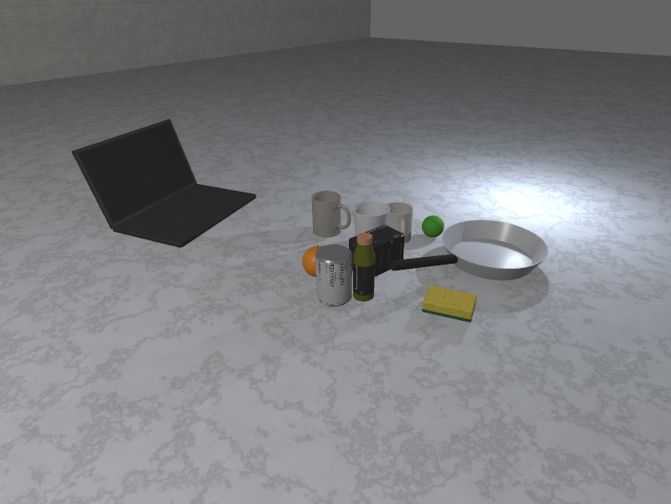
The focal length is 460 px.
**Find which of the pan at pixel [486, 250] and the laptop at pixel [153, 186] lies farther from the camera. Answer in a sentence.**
Between the pan at pixel [486, 250] and the laptop at pixel [153, 186], the more distant from the lens is the laptop.

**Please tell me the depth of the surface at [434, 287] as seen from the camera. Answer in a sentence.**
Along the camera's viewing axis, the surface at [434, 287] is 95.8 cm out.

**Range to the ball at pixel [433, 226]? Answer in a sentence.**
From the look of it, the ball at pixel [433, 226] is 117.0 cm from the camera.

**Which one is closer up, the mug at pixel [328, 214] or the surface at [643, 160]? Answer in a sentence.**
Comparing how far the mug at pixel [328, 214] and the surface at [643, 160] are from the camera, the nearer is the mug at pixel [328, 214].

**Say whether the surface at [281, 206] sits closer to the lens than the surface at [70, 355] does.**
no

